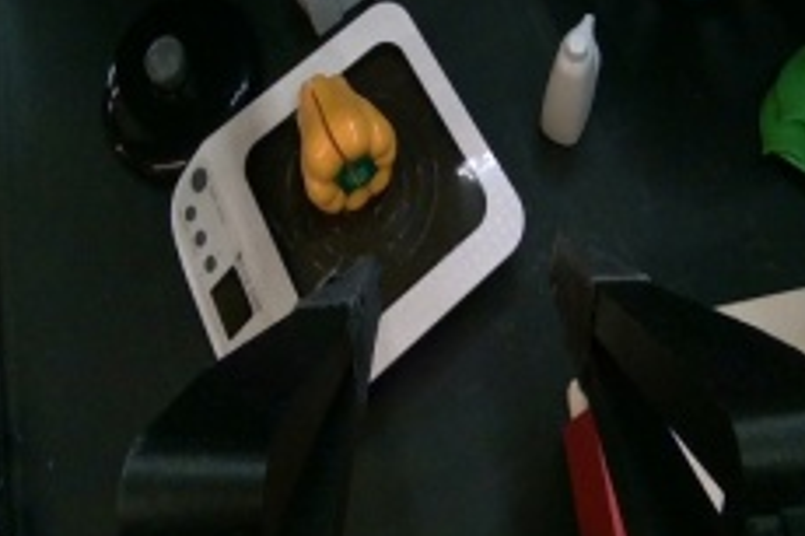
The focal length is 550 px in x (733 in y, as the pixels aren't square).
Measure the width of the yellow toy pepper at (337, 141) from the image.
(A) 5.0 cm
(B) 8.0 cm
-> A
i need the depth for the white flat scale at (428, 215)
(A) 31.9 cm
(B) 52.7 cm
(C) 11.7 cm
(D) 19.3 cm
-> A
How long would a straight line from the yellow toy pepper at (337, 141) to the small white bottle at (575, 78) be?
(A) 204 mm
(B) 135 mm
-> B
